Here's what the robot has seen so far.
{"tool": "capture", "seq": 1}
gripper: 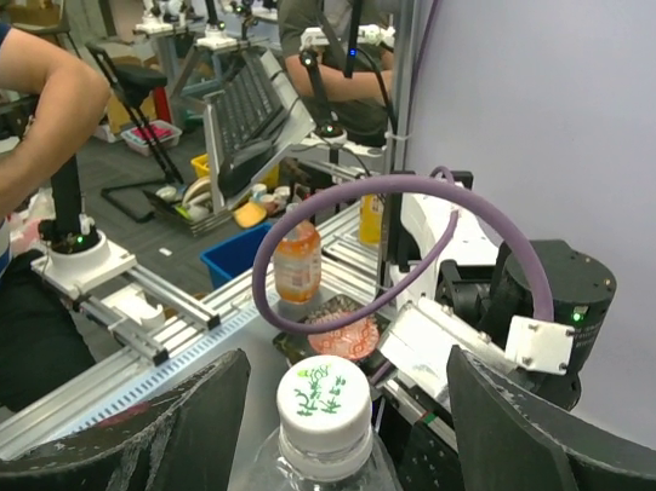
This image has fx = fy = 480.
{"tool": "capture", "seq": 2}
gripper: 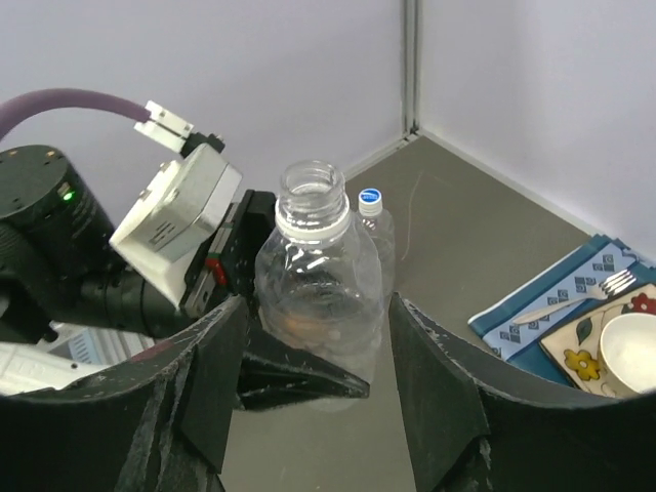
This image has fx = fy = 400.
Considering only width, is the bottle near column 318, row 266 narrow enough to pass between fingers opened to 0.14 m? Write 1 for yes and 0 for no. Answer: 1
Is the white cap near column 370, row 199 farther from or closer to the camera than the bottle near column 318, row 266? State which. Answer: Farther
